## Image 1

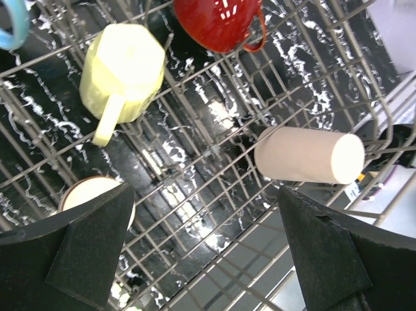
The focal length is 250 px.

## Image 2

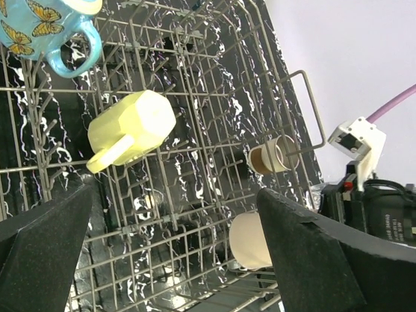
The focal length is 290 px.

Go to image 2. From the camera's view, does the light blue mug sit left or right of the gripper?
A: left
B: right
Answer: A
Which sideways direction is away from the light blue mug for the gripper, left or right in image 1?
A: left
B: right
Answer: B
